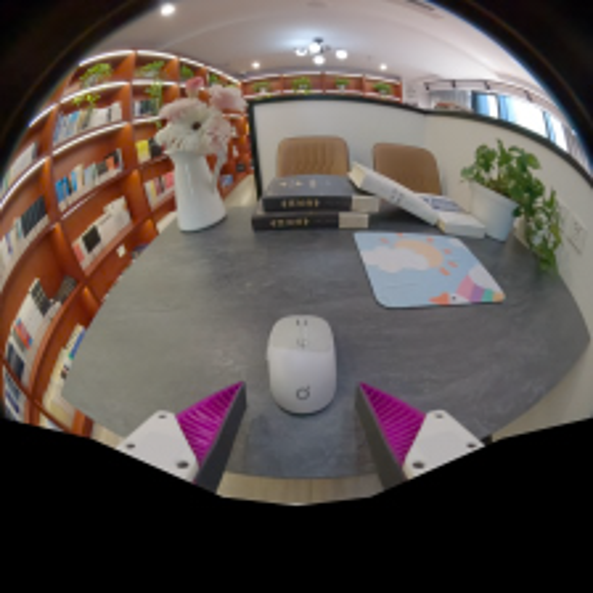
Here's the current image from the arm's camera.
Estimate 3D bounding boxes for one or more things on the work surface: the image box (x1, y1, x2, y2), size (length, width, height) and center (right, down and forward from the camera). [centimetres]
white computer mouse: [267, 315, 336, 413]; [9.5, 6.0, 3.8]; [0.4, 6.0, 21.2] cm

